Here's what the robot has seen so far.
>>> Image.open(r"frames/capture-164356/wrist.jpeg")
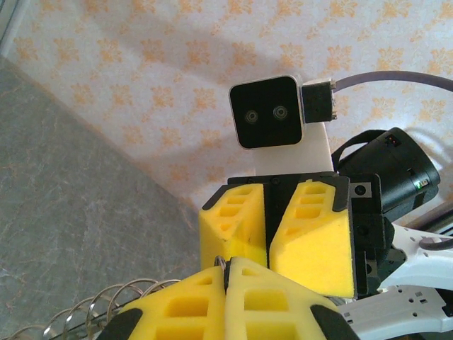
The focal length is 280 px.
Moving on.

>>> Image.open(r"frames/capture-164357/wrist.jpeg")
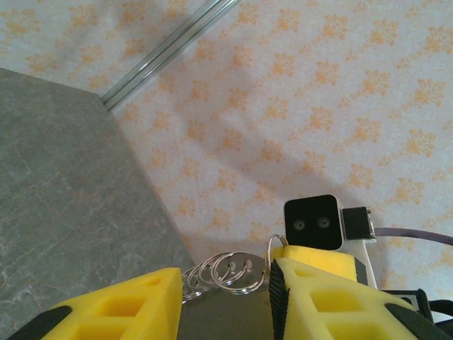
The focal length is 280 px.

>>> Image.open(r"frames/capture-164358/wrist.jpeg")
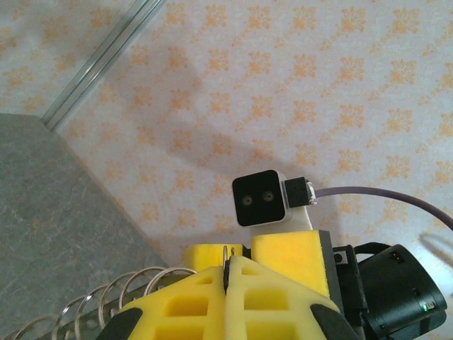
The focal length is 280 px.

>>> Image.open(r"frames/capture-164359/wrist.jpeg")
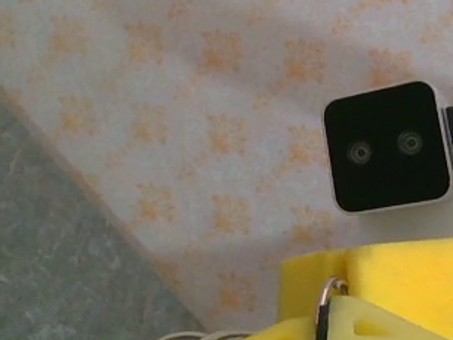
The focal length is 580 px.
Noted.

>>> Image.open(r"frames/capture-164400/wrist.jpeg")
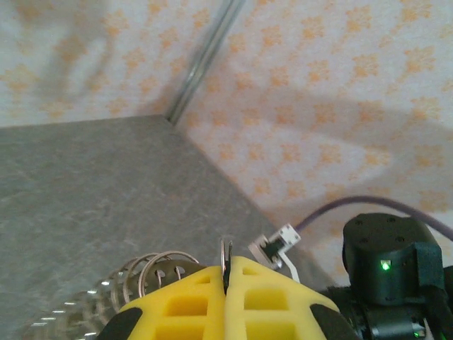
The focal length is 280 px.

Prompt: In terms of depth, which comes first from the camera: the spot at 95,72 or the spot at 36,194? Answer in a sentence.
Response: It looks like the spot at 36,194 is nearer.

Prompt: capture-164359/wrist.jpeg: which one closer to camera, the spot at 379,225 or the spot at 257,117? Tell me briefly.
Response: Looks like the spot at 379,225.

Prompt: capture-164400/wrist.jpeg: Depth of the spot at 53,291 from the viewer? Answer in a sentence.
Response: The depth is 34.8 cm.

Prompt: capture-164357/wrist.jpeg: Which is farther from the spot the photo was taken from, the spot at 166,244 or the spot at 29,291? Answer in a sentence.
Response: The spot at 166,244 is the farther one.

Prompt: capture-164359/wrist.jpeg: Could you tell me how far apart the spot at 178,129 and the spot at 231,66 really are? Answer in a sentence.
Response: It comes to 9.8 cm.

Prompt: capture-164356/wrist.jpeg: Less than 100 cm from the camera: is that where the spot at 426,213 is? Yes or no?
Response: yes

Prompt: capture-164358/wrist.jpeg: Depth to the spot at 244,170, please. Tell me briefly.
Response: Approximately 63.9 cm.

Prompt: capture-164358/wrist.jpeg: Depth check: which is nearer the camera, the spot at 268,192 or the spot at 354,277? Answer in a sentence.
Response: It looks like the spot at 354,277 is nearer.

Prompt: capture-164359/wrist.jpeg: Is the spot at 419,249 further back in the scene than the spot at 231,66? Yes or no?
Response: no

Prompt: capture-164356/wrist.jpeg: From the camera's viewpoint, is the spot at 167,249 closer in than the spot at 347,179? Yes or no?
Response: no

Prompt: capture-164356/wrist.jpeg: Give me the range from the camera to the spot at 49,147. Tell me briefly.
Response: Somewhere near 51.0 cm.

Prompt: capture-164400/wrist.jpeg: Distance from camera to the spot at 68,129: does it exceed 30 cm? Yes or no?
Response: yes

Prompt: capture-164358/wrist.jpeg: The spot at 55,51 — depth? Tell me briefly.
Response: Maybe 55.8 cm.

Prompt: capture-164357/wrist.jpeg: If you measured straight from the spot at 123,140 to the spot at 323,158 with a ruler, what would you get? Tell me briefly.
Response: ~46.6 cm

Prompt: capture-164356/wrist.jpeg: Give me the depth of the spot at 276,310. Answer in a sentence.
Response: It's 6.8 cm away.

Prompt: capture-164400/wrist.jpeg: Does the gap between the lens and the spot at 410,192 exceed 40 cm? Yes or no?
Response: yes

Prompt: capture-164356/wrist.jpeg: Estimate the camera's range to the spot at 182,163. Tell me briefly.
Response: Approximately 68.6 cm.

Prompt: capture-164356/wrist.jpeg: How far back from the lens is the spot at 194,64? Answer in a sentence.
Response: That's 57.7 cm.

